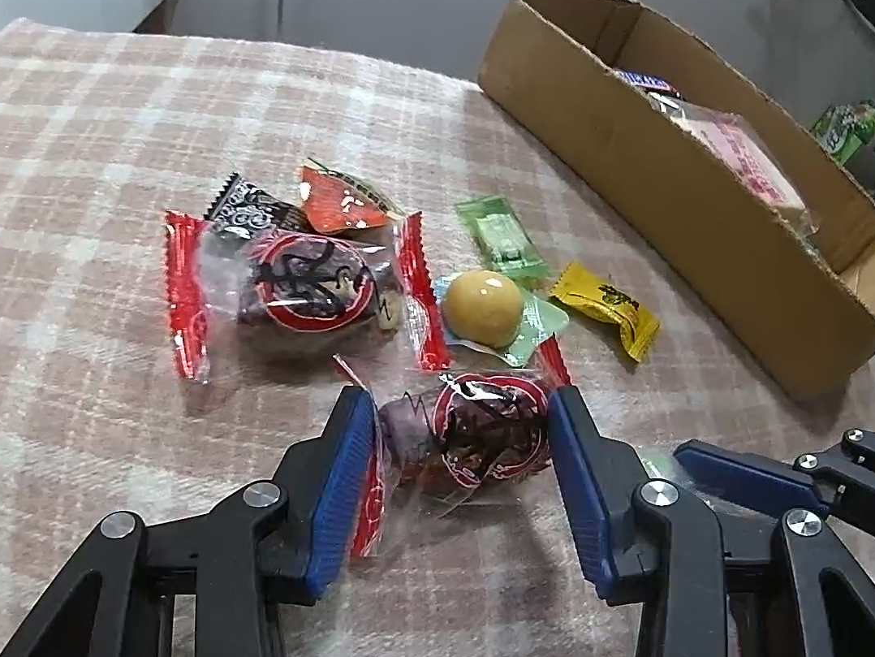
Query: Need depth of the larger red packet near column 299, row 290 from the camera.
(A) 129 millimetres
(B) 213 millimetres
Result: A
Query: Estimate the true distance between the orange packet near column 308, row 206 and the cardboard box near column 641, row 185.
(A) 69 millimetres
(B) 321 millimetres
(C) 149 millimetres
(D) 694 millimetres
Result: C
Query: What's the depth of the dark snack near column 470, row 441 in this frame?
(A) 105 millimetres
(B) 65 millimetres
Result: A
Query: How much length does the green packet near column 503, row 238 have?
(A) 26 millimetres
(B) 15 millimetres
(C) 45 millimetres
Result: C
Query: camera to the yellow packet near column 604, row 307 distance pls
(A) 184 millimetres
(B) 320 millimetres
Result: A
